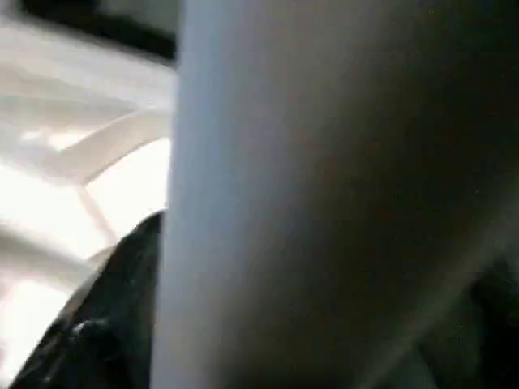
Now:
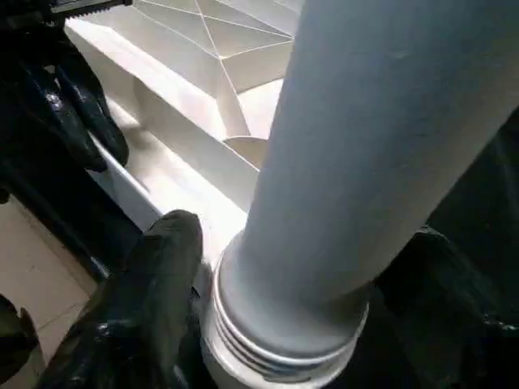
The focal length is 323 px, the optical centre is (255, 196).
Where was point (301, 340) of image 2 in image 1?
out of view
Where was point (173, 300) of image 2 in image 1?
on the gripper
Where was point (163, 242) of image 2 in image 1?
on the gripper
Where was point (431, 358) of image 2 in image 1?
on the gripper
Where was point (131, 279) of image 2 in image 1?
on the gripper
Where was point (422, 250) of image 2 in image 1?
on the gripper
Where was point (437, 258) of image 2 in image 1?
on the gripper
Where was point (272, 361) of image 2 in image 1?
out of view
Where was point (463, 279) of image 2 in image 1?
on the gripper
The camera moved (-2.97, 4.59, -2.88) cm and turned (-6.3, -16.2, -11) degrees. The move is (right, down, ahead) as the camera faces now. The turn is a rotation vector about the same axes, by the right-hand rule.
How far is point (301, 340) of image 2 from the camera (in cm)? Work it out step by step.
In image 1: out of view, so can't triangulate
Depth: about 8.7 cm
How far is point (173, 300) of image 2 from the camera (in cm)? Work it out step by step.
In image 1: it moves with the camera, so can't triangulate
Depth: about 7.1 cm
